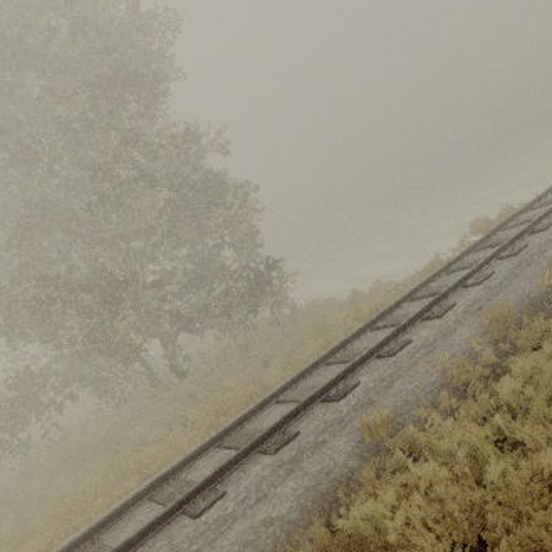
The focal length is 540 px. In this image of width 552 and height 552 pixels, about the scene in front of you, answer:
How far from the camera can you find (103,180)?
595 inches

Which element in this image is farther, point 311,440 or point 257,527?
point 311,440

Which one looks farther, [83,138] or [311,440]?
[83,138]

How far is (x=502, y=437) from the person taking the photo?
19.7ft

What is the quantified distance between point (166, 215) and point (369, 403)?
10349 mm

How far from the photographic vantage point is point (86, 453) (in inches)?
637

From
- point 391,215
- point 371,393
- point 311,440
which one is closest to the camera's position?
point 311,440

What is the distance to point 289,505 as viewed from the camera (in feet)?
20.0

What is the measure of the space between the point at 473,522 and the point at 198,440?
823cm

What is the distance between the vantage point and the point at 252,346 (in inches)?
688

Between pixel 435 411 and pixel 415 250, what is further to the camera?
pixel 415 250

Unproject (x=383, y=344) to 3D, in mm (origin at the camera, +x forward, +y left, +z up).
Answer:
(9464, -1962, -1267)

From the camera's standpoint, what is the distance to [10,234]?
591 inches

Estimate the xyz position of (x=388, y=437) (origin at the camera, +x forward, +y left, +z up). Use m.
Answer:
(6.62, -1.47, -2.10)

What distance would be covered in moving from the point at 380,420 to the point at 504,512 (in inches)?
91.4

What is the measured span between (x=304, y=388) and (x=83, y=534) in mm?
4270

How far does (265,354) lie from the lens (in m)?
17.2

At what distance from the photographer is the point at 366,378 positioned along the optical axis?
8.58m

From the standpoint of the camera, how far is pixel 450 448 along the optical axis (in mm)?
5467

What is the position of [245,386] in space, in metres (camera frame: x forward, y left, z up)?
(13.02, 0.69, -2.76)

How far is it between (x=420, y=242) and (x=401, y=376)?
20932 millimetres

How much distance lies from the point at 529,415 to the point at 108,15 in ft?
54.7

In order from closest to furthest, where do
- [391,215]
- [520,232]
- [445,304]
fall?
[445,304] < [520,232] < [391,215]
